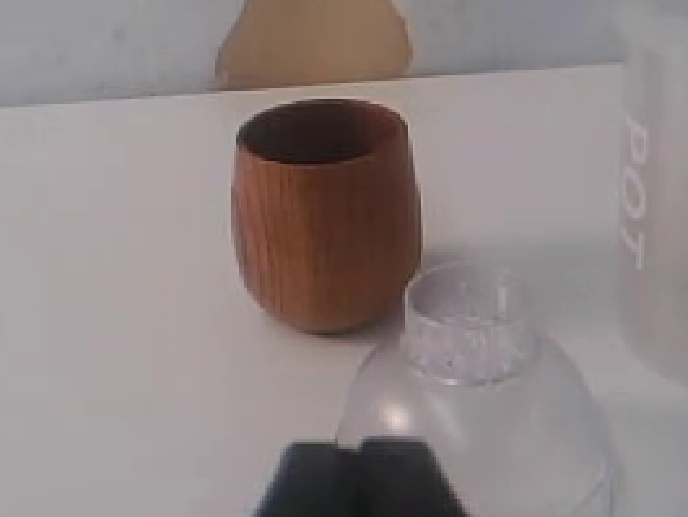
In terms of distance to the camera, between the point at (284,401) and the point at (382,388) the larger belongs to the point at (284,401).
The range from the camera to the point at (299,183) is 46.6 cm.
The range from the camera to the point at (473,448) is 36.6 cm.
The point at (102,164) is at a depth of 66.8 cm.
Seen from the camera, the point at (84,380) lies at a depth of 49.2 cm.
As the crow flies, the point at (102,164) to the point at (299,183) is 23.2 cm.
Along the camera's viewing axis, the point at (414,102) is 72.6 cm out.
As the crow flies, the point at (473,448) to the point at (284,401) is 12.3 cm.
